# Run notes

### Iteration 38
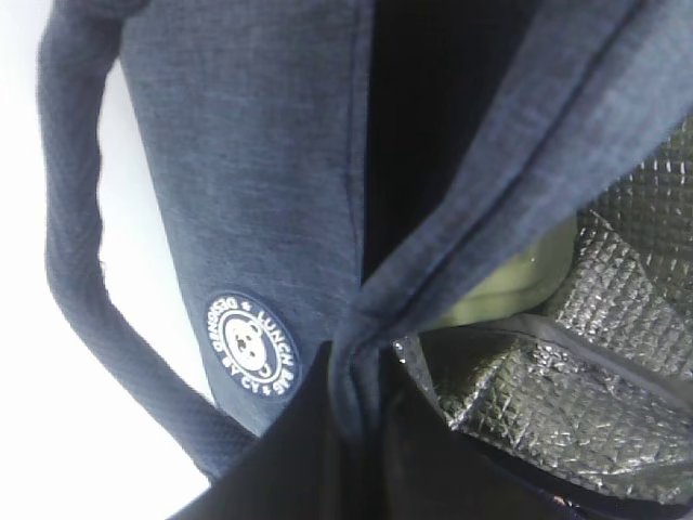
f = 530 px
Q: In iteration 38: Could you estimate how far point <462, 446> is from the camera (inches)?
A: about 3.1 inches

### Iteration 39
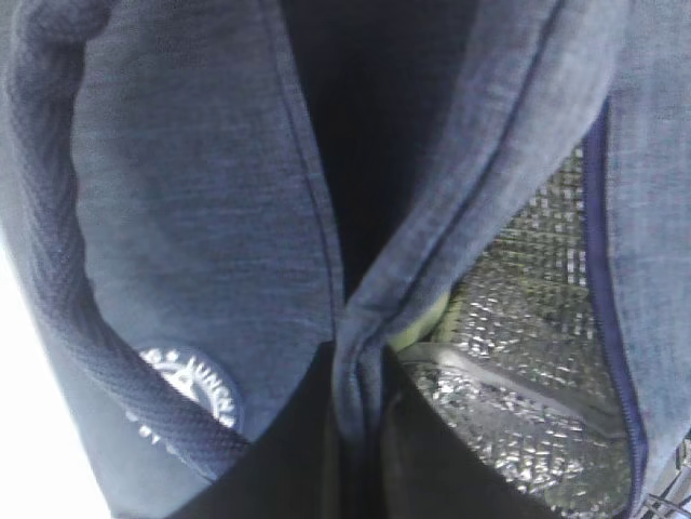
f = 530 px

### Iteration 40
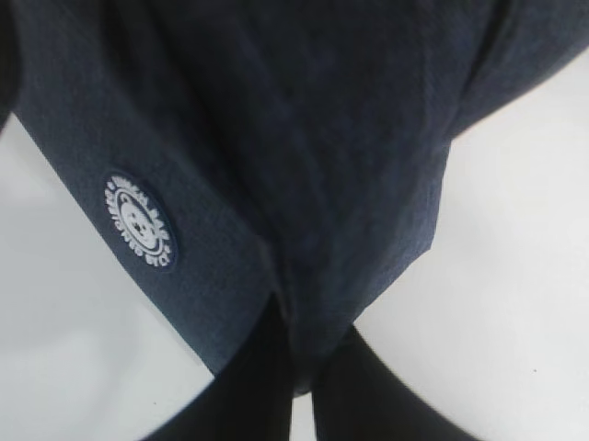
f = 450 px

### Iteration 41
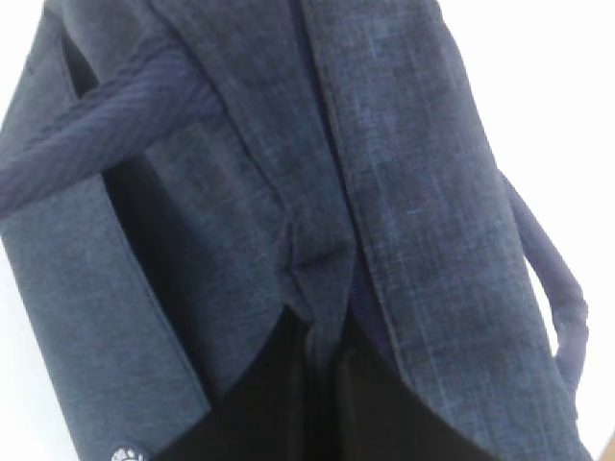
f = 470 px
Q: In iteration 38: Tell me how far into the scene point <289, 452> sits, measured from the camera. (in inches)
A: about 3.0 inches
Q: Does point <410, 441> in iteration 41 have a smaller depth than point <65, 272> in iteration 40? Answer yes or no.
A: yes

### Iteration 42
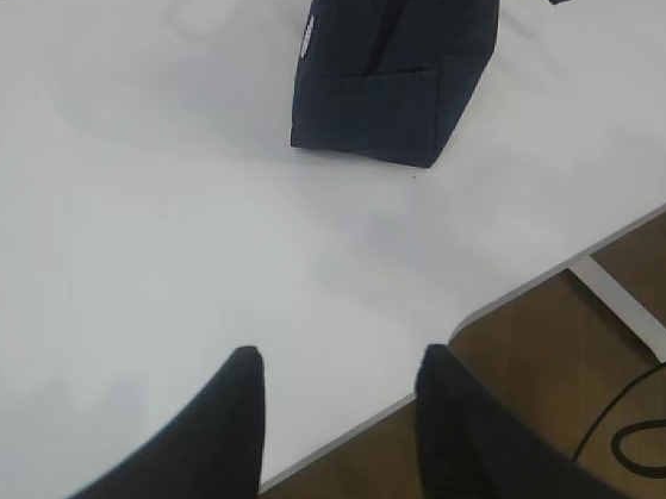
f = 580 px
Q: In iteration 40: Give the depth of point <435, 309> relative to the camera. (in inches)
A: about 9.0 inches
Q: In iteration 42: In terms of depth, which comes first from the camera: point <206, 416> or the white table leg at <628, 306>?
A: point <206, 416>
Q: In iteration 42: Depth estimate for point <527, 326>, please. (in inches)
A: about 47.6 inches
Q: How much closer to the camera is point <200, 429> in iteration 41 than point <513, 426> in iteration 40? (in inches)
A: 5.8 inches
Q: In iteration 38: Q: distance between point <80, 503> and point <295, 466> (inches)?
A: about 7.7 inches
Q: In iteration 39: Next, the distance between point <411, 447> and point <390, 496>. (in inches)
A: about 0.5 inches
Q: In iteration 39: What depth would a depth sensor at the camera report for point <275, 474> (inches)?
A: about 2.8 inches
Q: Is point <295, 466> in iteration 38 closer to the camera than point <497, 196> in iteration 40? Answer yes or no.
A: yes
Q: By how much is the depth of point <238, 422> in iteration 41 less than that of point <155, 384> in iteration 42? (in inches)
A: 12.1 inches
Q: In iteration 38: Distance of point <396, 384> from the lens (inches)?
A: about 3.8 inches
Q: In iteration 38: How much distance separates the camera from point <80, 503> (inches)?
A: about 8.7 inches
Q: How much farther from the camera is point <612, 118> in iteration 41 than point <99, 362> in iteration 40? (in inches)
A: 6.6 inches
